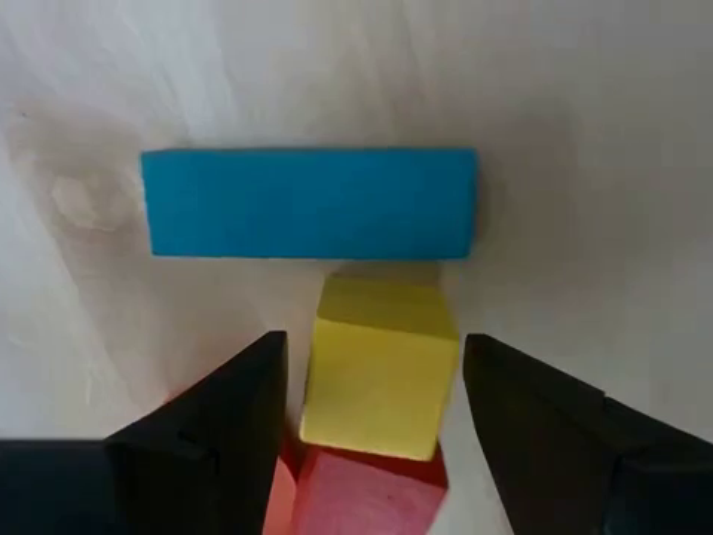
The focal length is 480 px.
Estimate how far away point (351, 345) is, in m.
0.10
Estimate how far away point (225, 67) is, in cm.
11.4
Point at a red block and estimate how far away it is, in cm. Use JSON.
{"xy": [361, 486], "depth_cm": 11.2}
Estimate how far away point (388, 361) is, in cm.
10.2
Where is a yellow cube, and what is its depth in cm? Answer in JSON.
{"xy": [381, 367], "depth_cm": 10.3}
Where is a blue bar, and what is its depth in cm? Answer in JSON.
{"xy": [309, 202], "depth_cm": 11.3}
